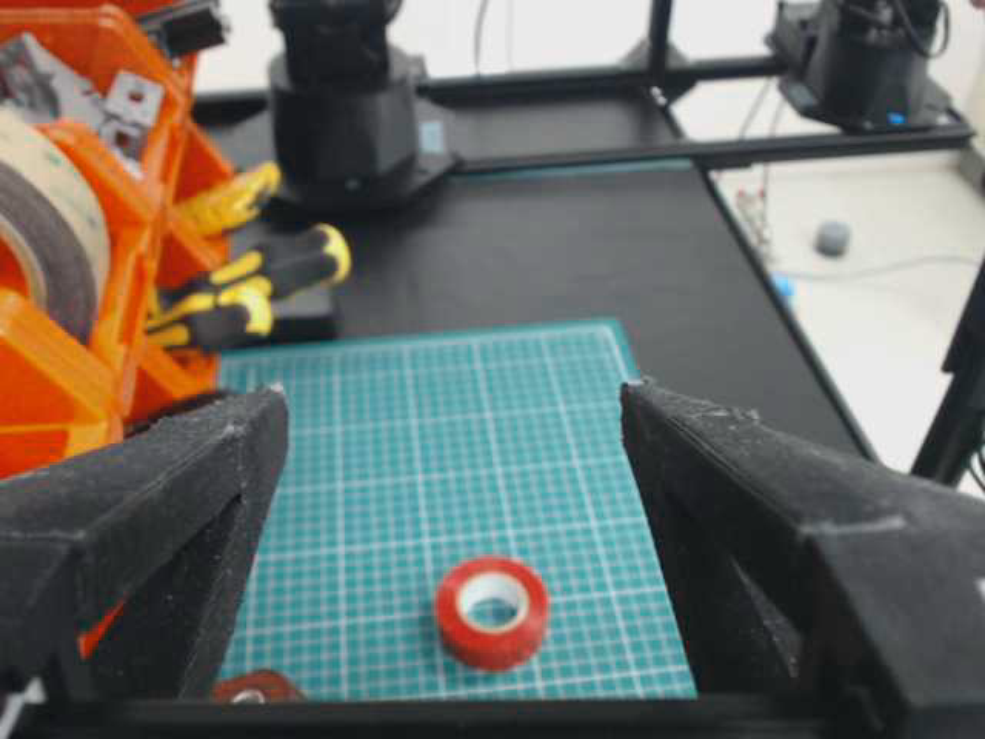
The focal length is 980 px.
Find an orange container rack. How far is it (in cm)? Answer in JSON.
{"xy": [73, 396], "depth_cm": 28.9}
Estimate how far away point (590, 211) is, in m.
0.859
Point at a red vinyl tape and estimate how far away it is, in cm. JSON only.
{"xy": [500, 647], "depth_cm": 50.2}
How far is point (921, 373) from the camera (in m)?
1.921
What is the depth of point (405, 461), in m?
0.631
